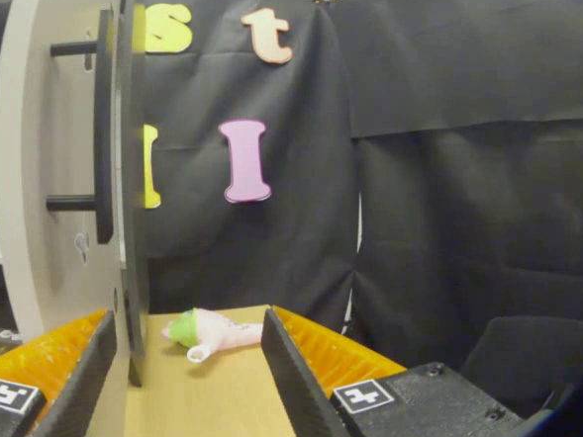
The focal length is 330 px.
From the viewpoint of this photo, the spot at pixel (x=385, y=204) is 23 inches away.
The spot at pixel (x=175, y=269) appears at a camera distance of 20 inches.
The photo places the spot at pixel (x=192, y=404) at a depth of 9 inches.
The Euclidean distance from the spot at pixel (x=355, y=46) to the spot at pixel (x=192, y=404) measures 27 inches.
The distance from the camera to the spot at pixel (x=302, y=402) comes out to 3 inches.
The depth of the spot at pixel (x=324, y=270) exceeds that of the spot at pixel (x=242, y=187) by 4 inches.
The z-distance from the camera to the spot at pixel (x=355, y=46) is 21 inches.
distance from the spot at pixel (x=175, y=269) to the spot at pixel (x=385, y=204) is roughly 16 inches
